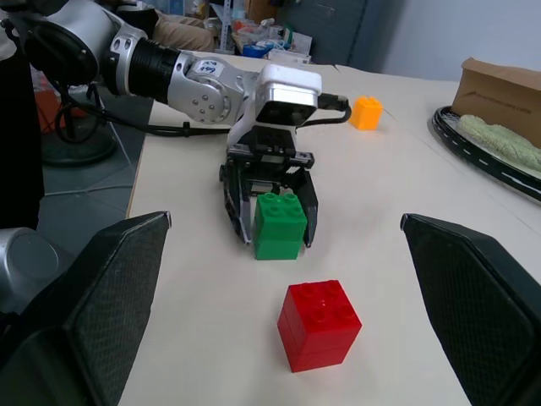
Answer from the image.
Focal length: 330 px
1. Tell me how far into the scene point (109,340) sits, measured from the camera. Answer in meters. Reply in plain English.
The range from the camera to point (109,340) is 0.063 meters.
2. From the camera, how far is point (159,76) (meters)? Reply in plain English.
From the lens, point (159,76) is about 0.305 meters away.
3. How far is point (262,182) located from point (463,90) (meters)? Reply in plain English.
From point (262,182) to point (463,90) it is 0.454 meters.
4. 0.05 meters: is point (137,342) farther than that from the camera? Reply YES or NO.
YES
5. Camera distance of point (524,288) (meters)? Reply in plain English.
In this image, the depth of point (524,288) is roughly 0.060 meters.
